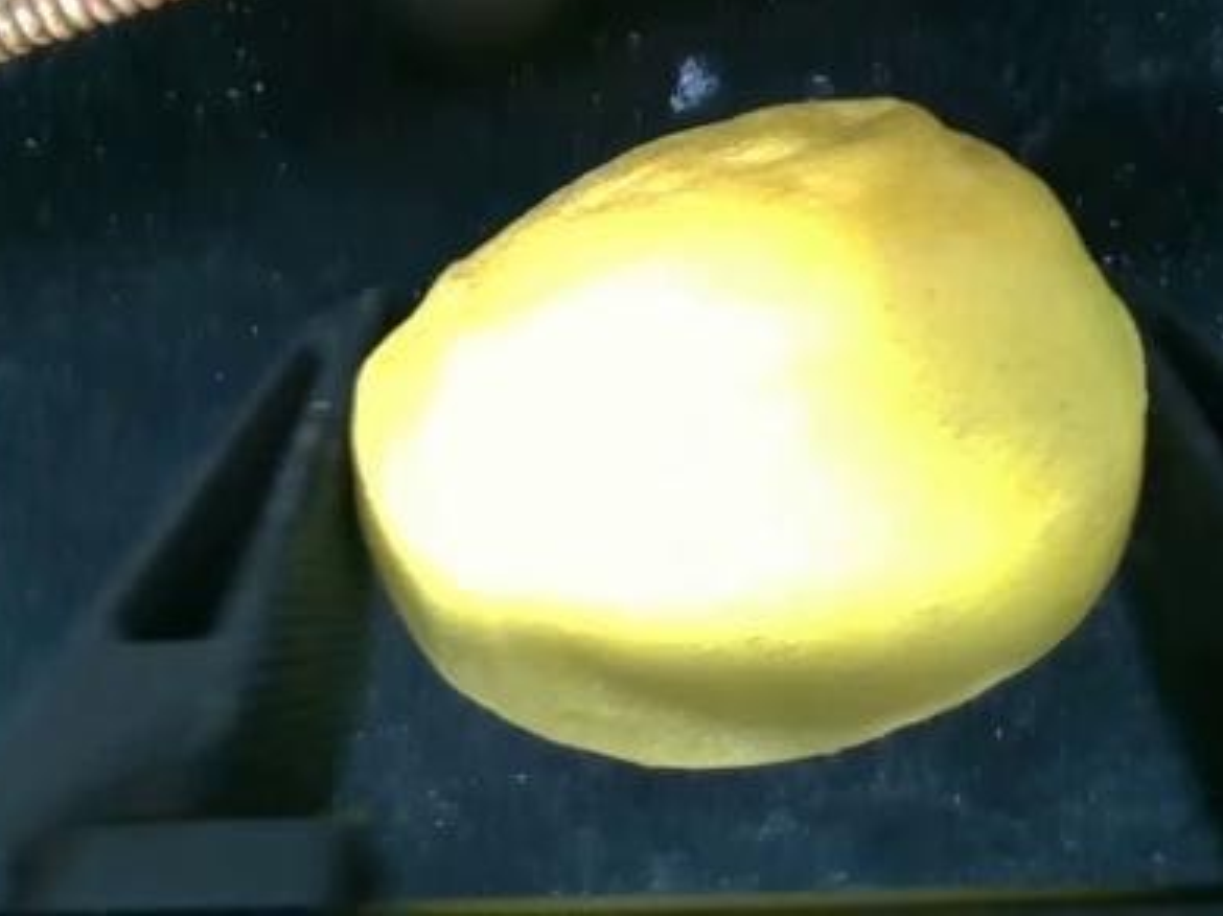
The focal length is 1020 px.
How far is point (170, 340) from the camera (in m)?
0.133
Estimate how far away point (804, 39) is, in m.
0.122
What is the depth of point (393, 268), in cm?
13.0
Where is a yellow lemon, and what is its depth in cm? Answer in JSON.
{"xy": [754, 409], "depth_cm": 7.6}
